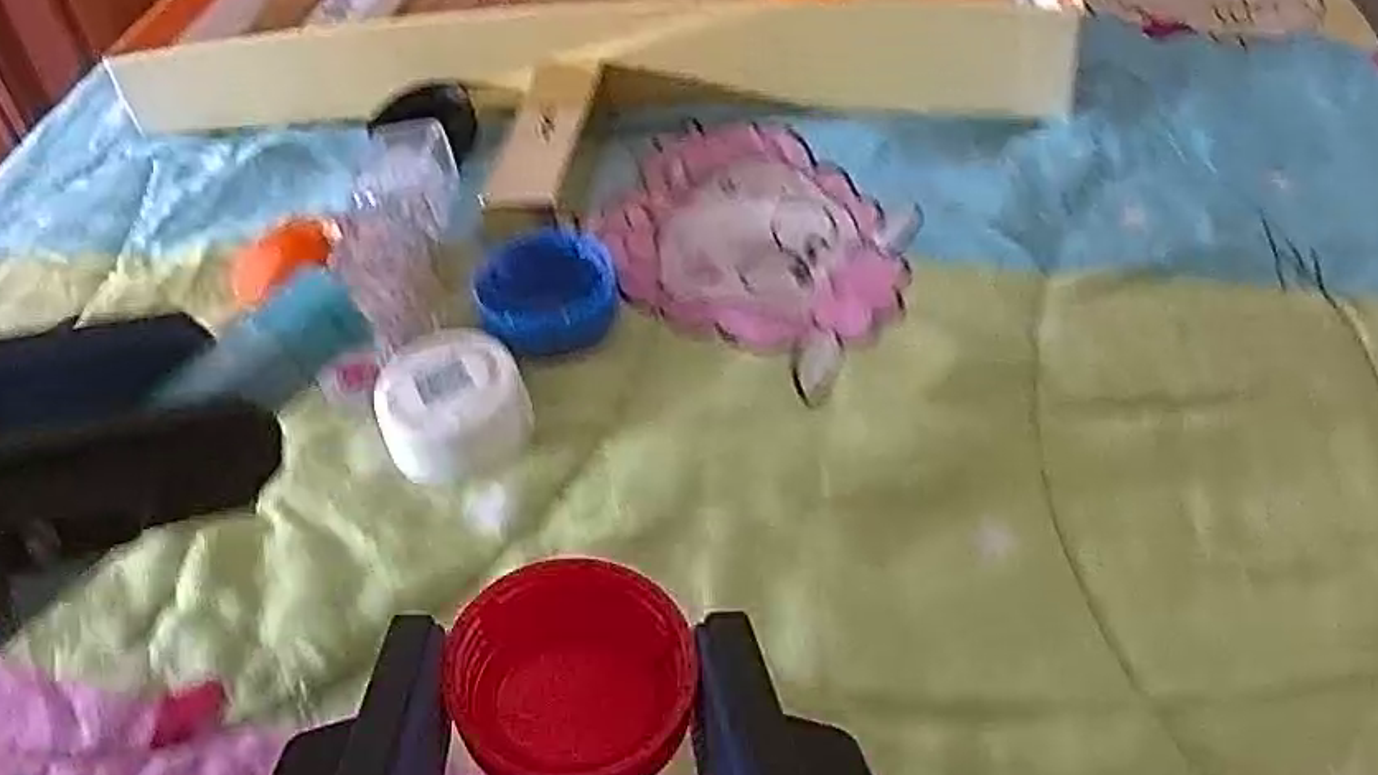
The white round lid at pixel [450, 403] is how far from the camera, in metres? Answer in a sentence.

The depth of the white round lid at pixel [450, 403] is 0.19 metres.

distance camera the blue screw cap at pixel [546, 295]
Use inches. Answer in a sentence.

The range from the camera to the blue screw cap at pixel [546, 295] is 9 inches.

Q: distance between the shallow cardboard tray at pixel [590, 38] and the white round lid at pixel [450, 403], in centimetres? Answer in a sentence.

The segment joining the shallow cardboard tray at pixel [590, 38] and the white round lid at pixel [450, 403] has a length of 12 centimetres.

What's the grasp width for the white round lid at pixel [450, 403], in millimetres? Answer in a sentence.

A gripper closing on the white round lid at pixel [450, 403] needs an opening of about 30 millimetres.

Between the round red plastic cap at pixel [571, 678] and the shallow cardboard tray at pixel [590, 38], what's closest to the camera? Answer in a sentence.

Depth-wise, of the round red plastic cap at pixel [571, 678] and the shallow cardboard tray at pixel [590, 38], the nearer is the round red plastic cap.

